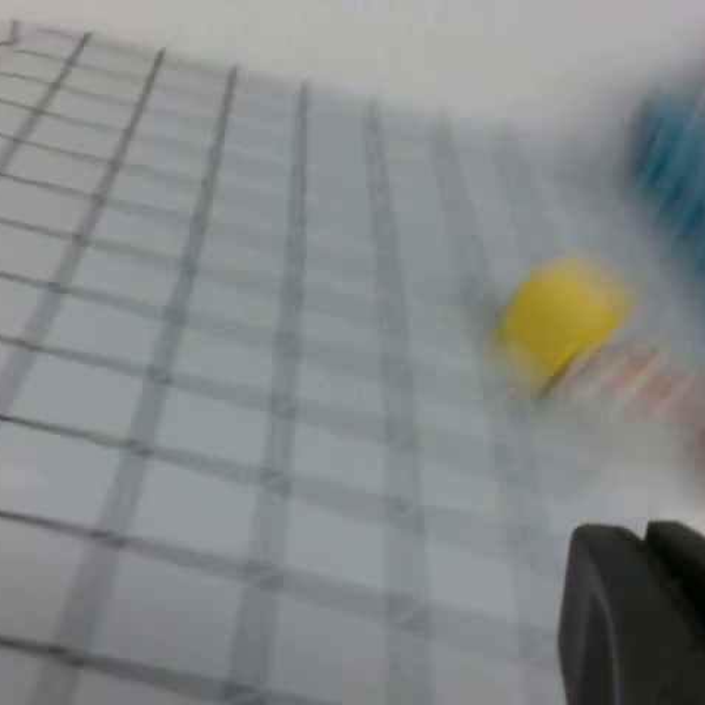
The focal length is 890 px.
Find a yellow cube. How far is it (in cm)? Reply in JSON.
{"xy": [558, 316], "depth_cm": 39.5}
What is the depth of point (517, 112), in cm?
62.9
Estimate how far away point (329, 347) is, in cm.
37.1
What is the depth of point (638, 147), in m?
0.651
